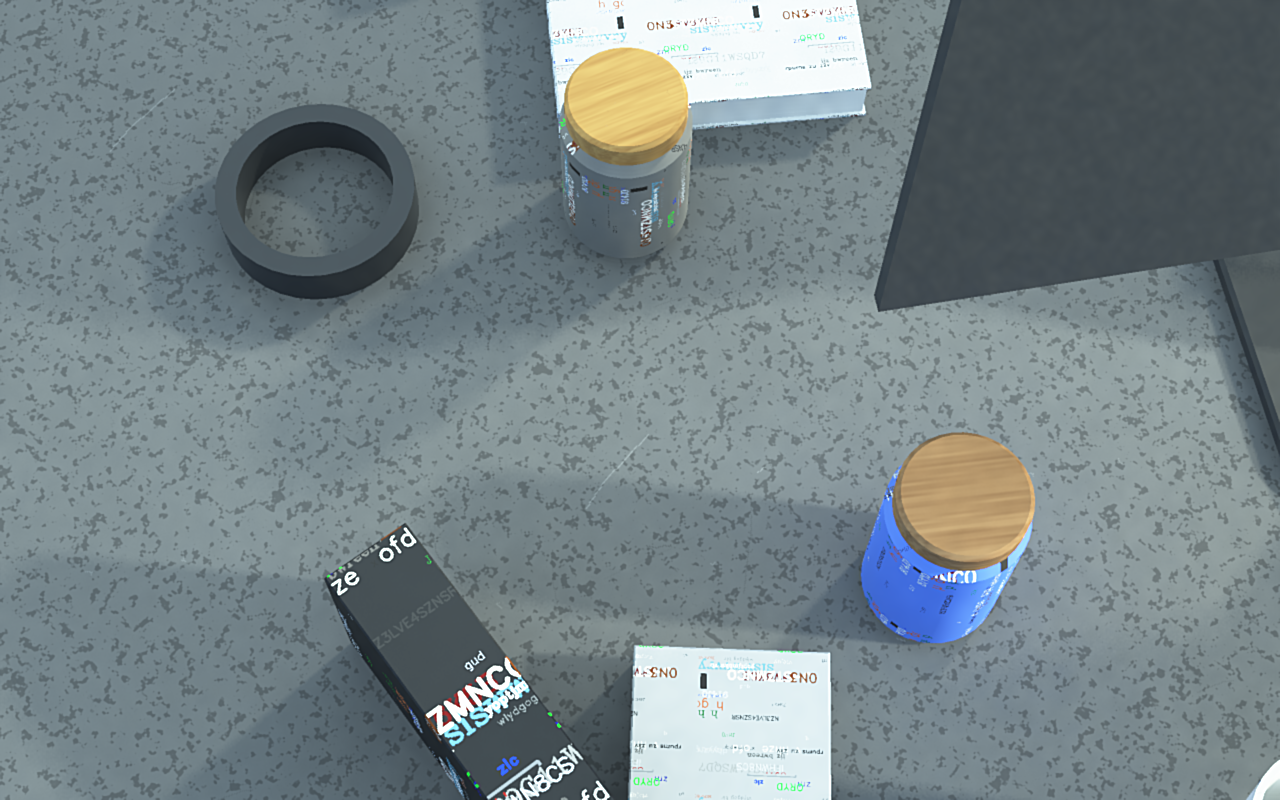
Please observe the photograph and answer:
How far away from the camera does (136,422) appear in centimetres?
90.6

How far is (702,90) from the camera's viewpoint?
956 mm

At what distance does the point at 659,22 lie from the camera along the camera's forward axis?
38.31 inches

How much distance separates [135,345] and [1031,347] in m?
0.430

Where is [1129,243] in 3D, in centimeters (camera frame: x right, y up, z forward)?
(19.9, 6.4, 78.3)

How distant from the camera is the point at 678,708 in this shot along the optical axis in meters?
0.824

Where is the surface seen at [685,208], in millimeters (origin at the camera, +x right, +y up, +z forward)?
(22, 93, 937)

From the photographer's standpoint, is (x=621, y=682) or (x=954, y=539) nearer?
(x=954, y=539)

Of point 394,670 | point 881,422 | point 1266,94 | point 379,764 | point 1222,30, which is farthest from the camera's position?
point 881,422

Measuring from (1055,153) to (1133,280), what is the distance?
0.257 m

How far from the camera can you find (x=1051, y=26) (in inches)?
24.68

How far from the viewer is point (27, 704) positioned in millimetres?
850

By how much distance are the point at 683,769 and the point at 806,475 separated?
0.159 meters

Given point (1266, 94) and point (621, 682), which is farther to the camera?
point (621, 682)

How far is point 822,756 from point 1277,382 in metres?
0.290

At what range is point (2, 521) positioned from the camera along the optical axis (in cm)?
88.5

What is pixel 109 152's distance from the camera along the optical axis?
0.967 meters
